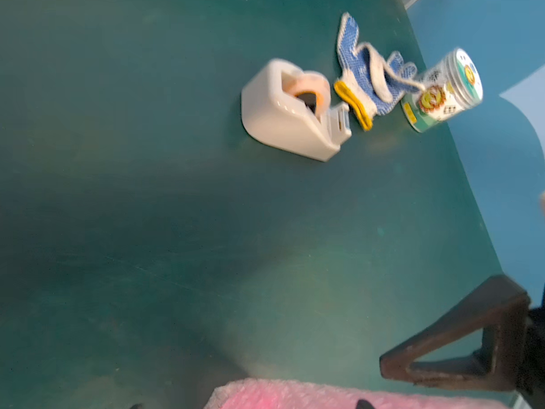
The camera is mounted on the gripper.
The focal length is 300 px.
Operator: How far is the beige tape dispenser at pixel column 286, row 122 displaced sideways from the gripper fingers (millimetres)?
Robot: 31 millimetres right
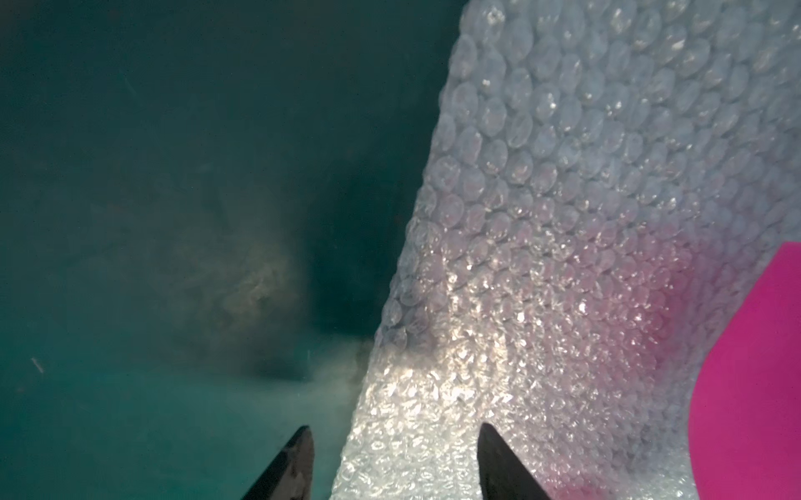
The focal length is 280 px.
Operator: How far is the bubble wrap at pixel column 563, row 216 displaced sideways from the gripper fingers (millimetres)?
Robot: 60 millimetres right
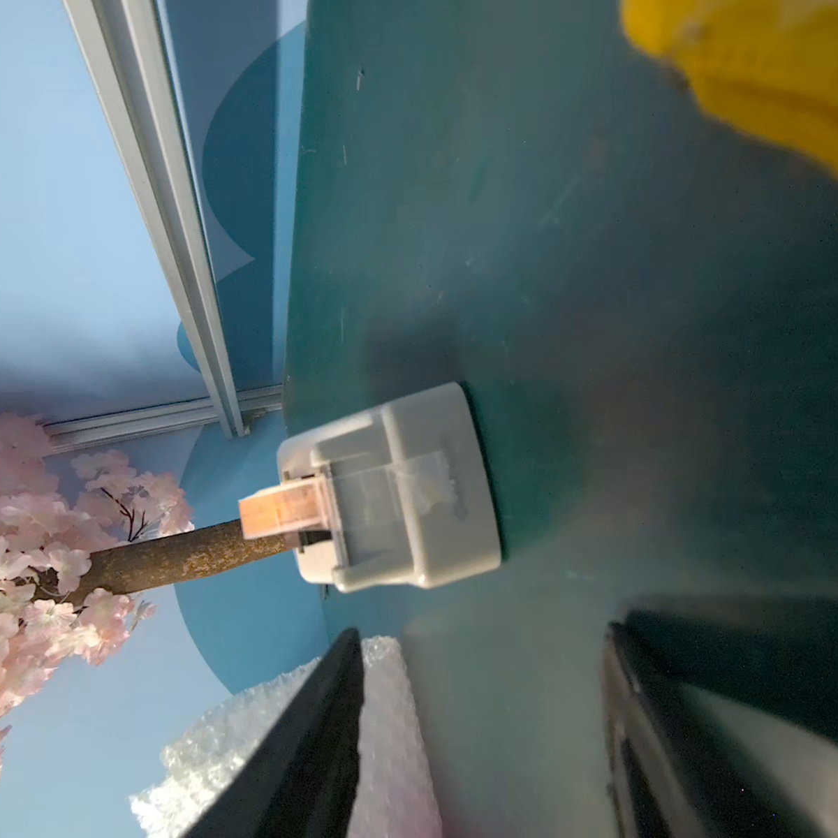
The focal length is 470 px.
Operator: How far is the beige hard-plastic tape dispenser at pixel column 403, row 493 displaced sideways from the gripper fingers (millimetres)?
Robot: 22 millimetres left
